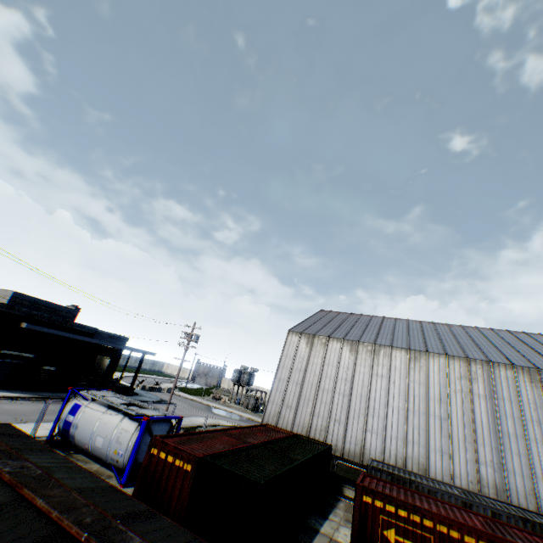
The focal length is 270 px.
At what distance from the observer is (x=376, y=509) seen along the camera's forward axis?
1133 centimetres

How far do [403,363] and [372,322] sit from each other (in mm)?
10070

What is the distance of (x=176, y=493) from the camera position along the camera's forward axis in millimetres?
10109

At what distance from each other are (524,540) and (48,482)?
15.7 meters

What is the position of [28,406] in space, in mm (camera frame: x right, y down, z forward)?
(-19893, 11075, 22219)

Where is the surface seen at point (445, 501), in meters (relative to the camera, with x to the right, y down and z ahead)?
(7.92, 10.47, 12.34)

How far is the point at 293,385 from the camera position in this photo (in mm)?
25578

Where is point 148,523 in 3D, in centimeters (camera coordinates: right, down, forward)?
(-209, 427, 459)

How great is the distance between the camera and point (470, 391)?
2081 cm

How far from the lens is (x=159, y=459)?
1093cm

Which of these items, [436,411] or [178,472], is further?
[436,411]

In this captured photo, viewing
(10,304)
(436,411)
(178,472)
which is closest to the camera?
(178,472)

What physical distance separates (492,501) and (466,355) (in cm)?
1049

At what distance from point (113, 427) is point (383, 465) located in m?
16.3

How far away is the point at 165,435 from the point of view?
12.0m

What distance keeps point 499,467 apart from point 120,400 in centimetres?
2492

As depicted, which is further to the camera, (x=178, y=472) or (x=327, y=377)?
(x=327, y=377)

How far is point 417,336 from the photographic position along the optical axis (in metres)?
28.2

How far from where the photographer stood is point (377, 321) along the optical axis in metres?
34.5

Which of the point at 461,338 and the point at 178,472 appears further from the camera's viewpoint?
the point at 461,338

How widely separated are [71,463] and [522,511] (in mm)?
21131

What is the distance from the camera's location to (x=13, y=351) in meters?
25.1

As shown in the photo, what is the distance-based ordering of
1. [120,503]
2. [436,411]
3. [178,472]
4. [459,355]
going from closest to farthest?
1. [120,503]
2. [178,472]
3. [436,411]
4. [459,355]
